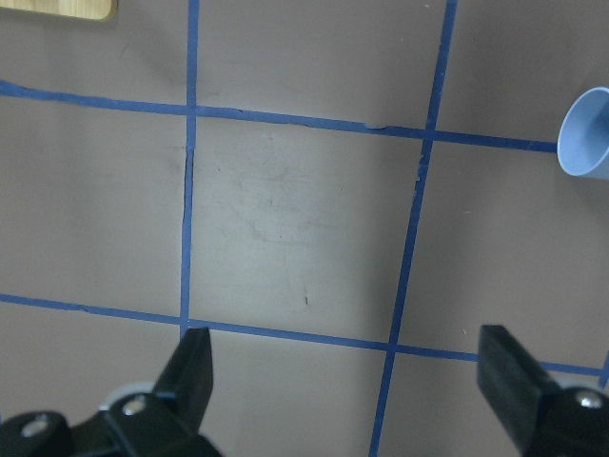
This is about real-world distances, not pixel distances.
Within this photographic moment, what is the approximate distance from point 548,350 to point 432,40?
35.5cm

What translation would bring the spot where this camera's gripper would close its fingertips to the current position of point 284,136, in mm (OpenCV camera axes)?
(-39, -130, 293)

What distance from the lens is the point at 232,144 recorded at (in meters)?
0.457

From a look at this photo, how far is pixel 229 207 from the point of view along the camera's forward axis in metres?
0.475

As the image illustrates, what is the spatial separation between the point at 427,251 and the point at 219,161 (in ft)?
0.784

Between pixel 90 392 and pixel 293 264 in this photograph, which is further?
pixel 90 392

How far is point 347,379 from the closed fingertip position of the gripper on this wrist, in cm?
38.7

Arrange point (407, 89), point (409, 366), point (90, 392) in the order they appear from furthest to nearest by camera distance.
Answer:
1. point (90, 392)
2. point (409, 366)
3. point (407, 89)

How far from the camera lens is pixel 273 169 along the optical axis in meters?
0.461

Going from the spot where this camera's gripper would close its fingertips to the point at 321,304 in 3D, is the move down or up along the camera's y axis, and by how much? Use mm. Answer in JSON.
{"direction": "down", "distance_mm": 47}

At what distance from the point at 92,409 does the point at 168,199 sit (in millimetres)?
295

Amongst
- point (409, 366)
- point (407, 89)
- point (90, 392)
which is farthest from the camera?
point (90, 392)

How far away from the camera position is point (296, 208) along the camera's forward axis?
470 mm

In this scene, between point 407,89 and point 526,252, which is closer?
point 407,89

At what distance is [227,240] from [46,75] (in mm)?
248

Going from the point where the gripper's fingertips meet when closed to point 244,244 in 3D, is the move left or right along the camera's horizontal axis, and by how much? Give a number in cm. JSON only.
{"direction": "left", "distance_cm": 8.5}

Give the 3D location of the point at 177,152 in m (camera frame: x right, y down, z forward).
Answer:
(-0.140, -0.077, 0.463)

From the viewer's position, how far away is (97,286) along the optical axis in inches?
20.04

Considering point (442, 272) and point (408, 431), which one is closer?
point (442, 272)

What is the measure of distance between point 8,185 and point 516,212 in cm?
54.3

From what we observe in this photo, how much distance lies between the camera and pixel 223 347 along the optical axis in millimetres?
519

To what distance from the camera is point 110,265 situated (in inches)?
19.74

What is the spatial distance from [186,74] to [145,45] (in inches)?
1.90

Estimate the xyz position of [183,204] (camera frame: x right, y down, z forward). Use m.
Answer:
(-0.138, -0.024, 0.477)

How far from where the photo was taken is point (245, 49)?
0.432 meters

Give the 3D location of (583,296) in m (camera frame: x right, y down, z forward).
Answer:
(0.291, 0.074, 0.475)

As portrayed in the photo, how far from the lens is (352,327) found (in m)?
0.502
